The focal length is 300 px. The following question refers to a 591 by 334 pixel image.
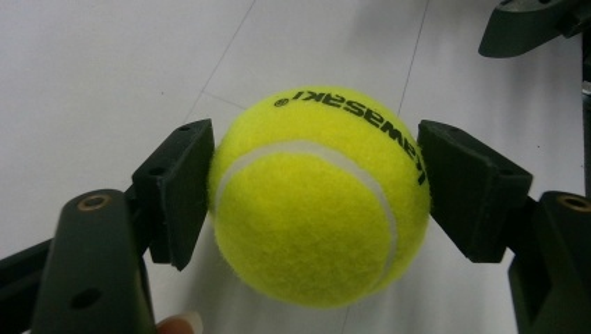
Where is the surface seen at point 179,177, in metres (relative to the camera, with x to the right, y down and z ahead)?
(-0.030, 0.003, 0.077)

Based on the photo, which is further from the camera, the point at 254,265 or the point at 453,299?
the point at 453,299

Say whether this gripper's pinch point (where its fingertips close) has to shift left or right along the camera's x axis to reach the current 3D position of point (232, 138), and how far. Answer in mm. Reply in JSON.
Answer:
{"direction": "left", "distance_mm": 21}

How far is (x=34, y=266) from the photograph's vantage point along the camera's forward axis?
2.47 inches

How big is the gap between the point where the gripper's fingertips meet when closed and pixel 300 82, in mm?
59

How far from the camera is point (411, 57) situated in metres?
0.17

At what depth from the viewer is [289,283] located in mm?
72

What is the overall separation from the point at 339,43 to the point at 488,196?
0.12m

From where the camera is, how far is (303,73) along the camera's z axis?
0.509 ft

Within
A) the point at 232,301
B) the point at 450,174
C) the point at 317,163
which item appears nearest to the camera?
the point at 317,163

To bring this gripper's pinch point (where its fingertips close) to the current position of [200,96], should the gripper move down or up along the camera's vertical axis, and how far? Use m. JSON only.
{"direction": "up", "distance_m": 0.028}

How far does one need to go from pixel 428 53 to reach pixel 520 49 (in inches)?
3.10

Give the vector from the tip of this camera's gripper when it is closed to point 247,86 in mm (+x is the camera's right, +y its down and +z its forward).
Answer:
(-28, -34, 38)

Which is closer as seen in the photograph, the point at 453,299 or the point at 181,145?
the point at 181,145

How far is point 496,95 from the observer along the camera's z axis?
176mm

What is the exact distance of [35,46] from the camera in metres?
0.13

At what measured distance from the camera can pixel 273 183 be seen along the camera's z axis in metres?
0.07

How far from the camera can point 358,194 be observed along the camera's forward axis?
66 mm

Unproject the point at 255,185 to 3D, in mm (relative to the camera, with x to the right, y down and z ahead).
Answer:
(-9, 4, 68)

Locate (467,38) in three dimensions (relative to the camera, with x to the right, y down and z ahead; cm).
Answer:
(10.7, -8.1, 18.7)

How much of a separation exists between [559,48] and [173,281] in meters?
0.27

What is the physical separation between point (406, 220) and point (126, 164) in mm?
109

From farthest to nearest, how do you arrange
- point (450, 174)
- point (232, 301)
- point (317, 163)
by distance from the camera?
point (232, 301) → point (450, 174) → point (317, 163)

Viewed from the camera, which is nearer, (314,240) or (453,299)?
(314,240)

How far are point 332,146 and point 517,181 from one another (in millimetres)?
44

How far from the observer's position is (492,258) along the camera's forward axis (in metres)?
0.08

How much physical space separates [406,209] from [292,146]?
0.03m
